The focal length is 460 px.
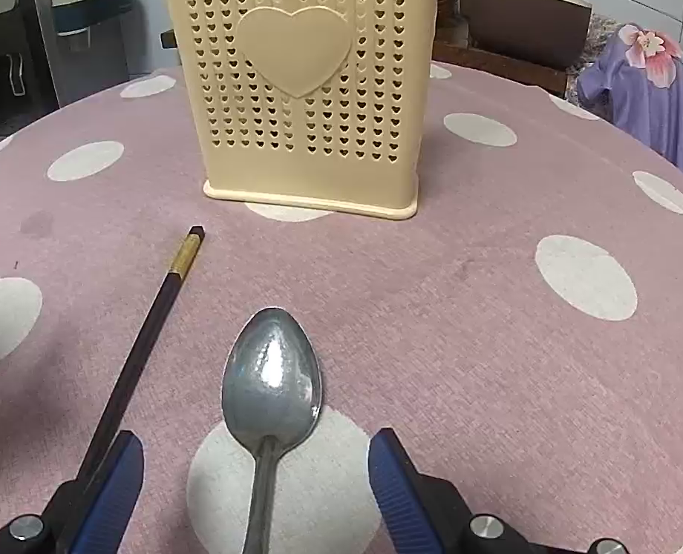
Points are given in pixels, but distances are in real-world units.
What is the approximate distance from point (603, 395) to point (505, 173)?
0.640ft

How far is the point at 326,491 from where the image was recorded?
0.467 feet

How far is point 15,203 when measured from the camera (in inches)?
11.11

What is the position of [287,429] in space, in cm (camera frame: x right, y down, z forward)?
(-1.8, 5.3, 15.2)

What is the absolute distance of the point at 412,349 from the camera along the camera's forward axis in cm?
19.2

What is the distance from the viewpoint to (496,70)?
694 mm

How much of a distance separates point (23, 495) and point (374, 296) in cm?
17.6

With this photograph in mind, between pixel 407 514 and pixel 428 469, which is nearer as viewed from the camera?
pixel 407 514

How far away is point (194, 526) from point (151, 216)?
0.195m

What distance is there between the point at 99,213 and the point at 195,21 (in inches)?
5.54

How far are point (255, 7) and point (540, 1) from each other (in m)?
0.603

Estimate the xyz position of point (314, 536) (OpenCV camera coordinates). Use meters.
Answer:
(-0.006, 0.083, 0.129)

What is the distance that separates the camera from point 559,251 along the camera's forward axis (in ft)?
0.833

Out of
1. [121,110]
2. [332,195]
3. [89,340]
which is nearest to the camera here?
[89,340]

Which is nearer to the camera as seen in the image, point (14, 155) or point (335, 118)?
point (335, 118)

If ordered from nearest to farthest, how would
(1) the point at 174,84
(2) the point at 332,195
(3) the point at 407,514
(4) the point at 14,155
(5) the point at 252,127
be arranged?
1. (3) the point at 407,514
2. (5) the point at 252,127
3. (2) the point at 332,195
4. (4) the point at 14,155
5. (1) the point at 174,84

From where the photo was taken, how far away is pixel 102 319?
0.196m

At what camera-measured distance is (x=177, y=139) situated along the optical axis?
0.354 meters

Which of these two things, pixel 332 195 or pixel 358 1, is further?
pixel 332 195

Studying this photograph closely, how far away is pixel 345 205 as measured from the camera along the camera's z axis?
267mm

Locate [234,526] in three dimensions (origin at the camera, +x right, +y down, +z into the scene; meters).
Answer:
(-0.032, 0.081, 0.130)

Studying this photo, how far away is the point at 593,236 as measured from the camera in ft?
0.887

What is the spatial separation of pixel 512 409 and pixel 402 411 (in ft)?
0.154
